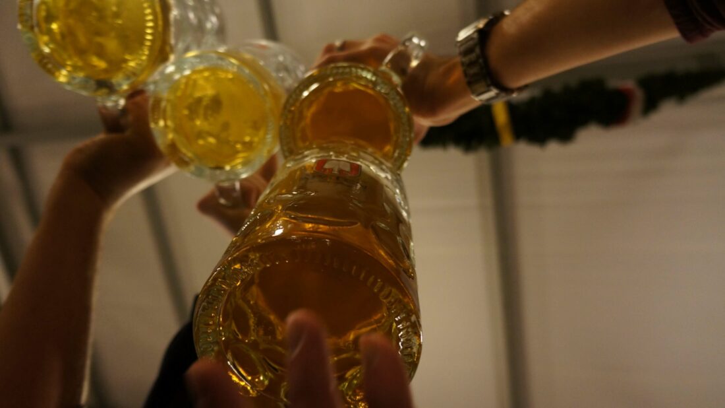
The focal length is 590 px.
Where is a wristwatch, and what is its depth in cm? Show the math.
Pixel: (480, 63)
Opposite edges: (474, 22), (490, 103)
Size in the image = sqrt((490 - 474)^2 + (103 - 22)^2) = 83 px
True size: about 6.0 cm
Depth = focal length * true size / size in the image = 590 * 6.0 / 83 = 42.7 cm
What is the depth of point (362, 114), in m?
0.402
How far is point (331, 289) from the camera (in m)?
0.268
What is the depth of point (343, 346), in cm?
27.2
